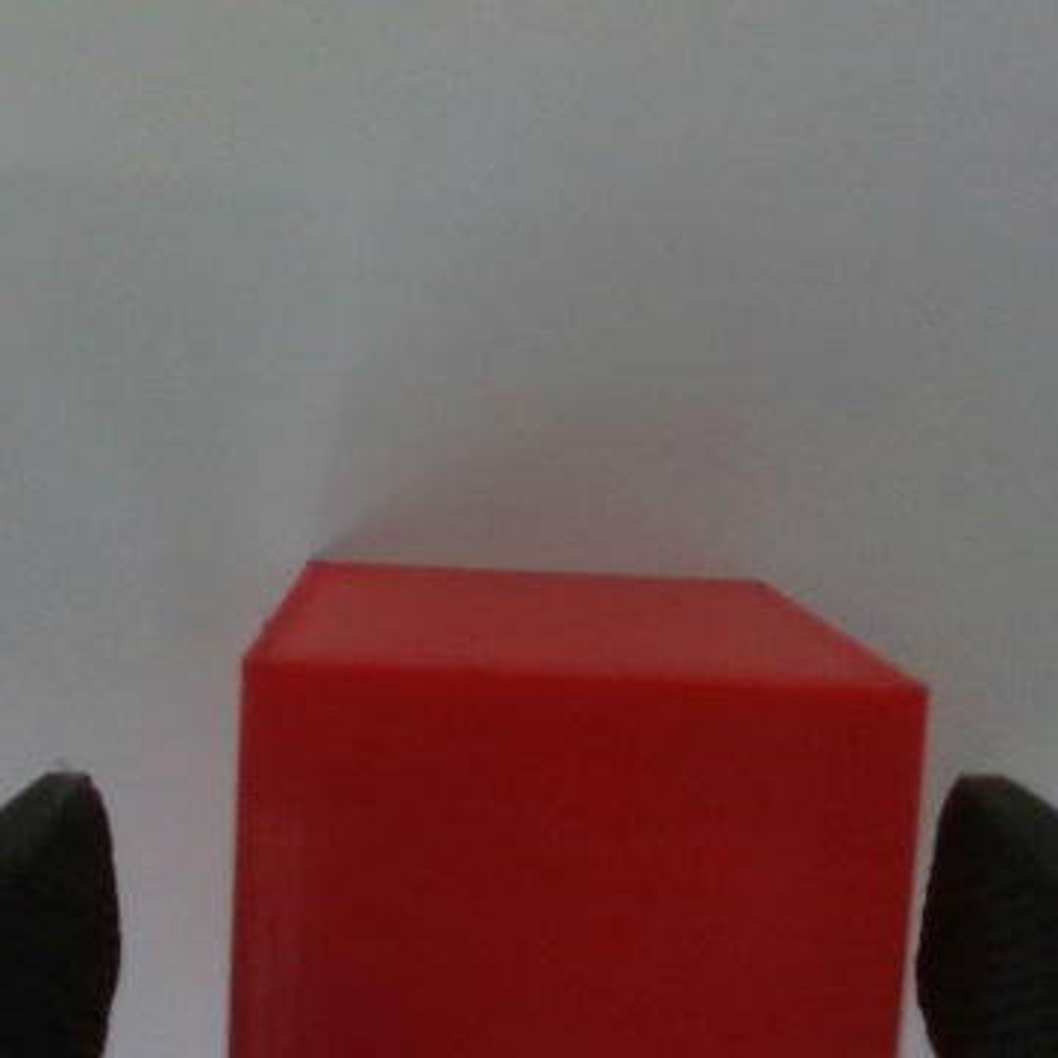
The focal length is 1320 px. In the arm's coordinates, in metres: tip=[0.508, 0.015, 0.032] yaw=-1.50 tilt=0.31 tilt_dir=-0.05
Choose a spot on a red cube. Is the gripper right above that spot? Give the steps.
Red cube: at (571, 809)
Spot straight below the gripper: (509, 894)
Error right in the image ~ 0.002 m
Error up in the image ~ 0.015 m
Image right, in the arm's axes = (cos(yaw), sin(yaw)) = (cos(-1.50), sin(-1.50)) = (0.071, -0.997)
Image up, in the arm's axes = (-sin(yaw), cos(yaw)) = (0.997, 0.071)
Move = error right * image right + error up * image up = 0.002 * (0.071, -0.997) + 0.015 * (0.997, 0.071) = (0.015, -0.001) m
New position = tip + move = (0.508, 0.015) + (0.015, -0.001) = (0.523, 0.014) m
Distance to move = sqrt(0.015**2 + (-0.001)**2) = 0.015 m
Lined up (within 0.02 m)? 0.015 < 0.02, so yes
